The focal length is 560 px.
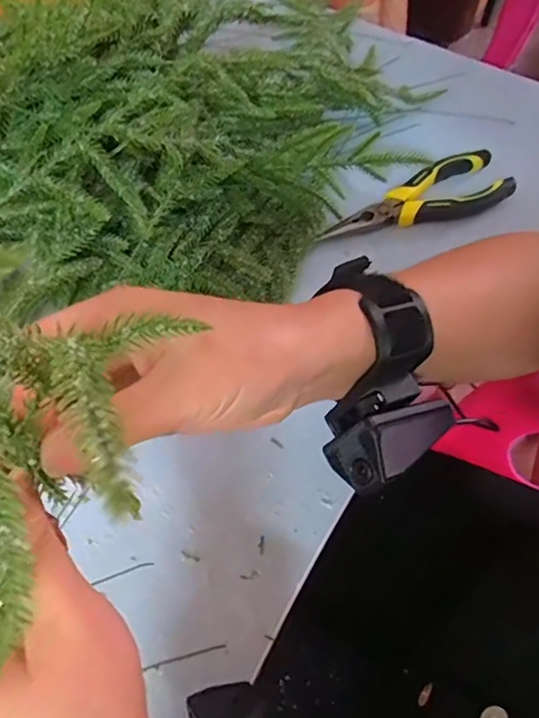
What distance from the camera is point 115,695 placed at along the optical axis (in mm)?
181

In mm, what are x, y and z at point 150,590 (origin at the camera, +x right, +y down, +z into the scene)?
(-68, 132, 322)

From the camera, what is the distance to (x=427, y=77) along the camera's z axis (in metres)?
0.52

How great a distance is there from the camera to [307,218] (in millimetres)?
434

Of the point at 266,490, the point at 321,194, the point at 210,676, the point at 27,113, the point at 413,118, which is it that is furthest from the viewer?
the point at 413,118

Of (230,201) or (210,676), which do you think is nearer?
(210,676)

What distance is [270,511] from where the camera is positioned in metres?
0.34

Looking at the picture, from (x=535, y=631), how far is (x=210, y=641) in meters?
0.28

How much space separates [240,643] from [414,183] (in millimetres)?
347

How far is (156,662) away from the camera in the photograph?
30.1 centimetres

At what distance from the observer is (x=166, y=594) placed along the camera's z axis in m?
0.32

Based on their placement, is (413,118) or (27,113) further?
(413,118)

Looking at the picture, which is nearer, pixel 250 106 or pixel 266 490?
pixel 266 490

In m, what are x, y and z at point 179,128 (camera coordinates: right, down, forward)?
(-0.058, -0.149, 0.365)

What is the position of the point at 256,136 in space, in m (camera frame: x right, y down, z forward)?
(-0.010, -0.169, 0.428)

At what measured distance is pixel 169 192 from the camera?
38.5 centimetres

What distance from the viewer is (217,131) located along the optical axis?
405 millimetres

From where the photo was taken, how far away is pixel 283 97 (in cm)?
42.5

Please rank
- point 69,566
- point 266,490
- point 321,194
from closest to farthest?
point 69,566 → point 266,490 → point 321,194

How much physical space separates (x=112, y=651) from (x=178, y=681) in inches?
5.12

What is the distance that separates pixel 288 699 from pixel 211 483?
0.22 m

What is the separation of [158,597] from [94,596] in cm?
13.5

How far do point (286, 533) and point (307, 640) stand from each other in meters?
0.19
